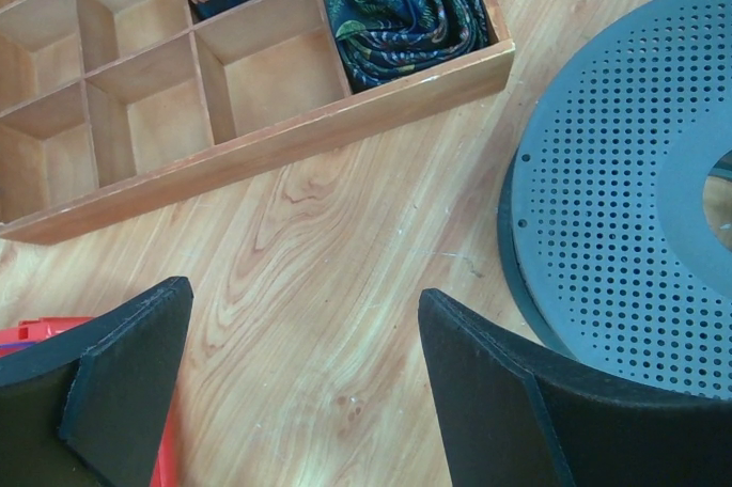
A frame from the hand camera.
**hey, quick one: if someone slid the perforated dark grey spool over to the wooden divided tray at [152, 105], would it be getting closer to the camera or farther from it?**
farther

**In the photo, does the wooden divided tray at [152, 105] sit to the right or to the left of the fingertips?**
left

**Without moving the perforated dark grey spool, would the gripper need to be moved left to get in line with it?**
No.

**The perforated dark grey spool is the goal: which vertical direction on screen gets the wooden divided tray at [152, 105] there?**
down

